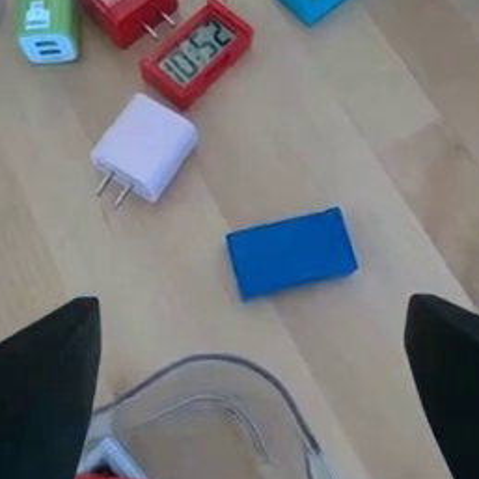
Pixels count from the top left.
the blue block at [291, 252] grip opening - 0.035 m.
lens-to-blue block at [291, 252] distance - 0.315 m.
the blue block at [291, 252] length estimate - 0.063 m.
